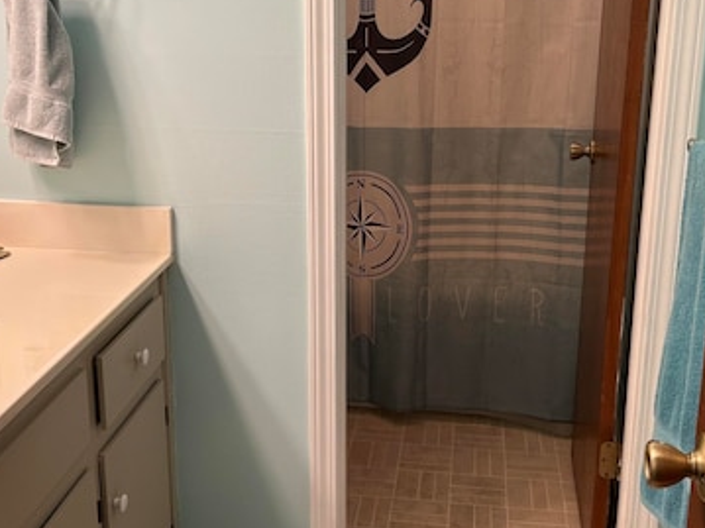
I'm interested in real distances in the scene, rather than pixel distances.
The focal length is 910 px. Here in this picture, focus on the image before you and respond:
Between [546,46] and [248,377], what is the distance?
128 cm

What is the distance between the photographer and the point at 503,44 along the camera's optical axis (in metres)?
2.56

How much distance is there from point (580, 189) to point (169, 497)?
4.71ft

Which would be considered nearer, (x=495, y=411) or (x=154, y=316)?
(x=154, y=316)

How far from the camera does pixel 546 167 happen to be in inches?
105

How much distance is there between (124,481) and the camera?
1.72m

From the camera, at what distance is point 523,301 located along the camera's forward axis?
111 inches

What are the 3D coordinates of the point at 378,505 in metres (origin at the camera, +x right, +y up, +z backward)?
(0.07, -0.65, -2.50)

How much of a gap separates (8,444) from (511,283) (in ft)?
6.02

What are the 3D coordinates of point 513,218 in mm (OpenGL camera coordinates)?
(483, 137, -2736)

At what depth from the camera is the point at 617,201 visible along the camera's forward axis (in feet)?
6.25

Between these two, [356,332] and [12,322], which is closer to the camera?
[12,322]

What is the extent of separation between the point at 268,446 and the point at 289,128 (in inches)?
27.9

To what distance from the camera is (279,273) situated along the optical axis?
190 centimetres

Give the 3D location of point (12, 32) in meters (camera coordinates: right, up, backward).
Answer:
(-0.64, 0.44, -1.70)

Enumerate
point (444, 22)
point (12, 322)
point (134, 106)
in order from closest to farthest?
point (12, 322) → point (134, 106) → point (444, 22)

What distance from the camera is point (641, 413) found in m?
1.92

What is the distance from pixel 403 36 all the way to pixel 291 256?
0.99 m

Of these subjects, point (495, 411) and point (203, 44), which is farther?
point (495, 411)

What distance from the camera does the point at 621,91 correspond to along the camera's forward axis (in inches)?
74.6

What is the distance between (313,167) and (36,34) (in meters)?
0.58

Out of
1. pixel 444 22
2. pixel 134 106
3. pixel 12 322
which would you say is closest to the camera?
pixel 12 322

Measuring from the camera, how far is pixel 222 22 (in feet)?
5.74
